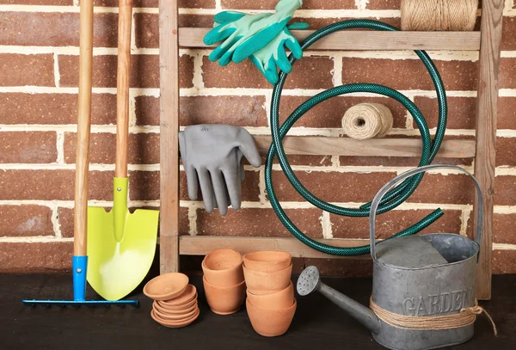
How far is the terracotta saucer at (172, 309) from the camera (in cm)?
113.5
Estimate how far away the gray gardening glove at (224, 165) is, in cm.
124.1
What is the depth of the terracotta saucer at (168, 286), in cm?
116.0
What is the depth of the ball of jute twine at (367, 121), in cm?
120.3
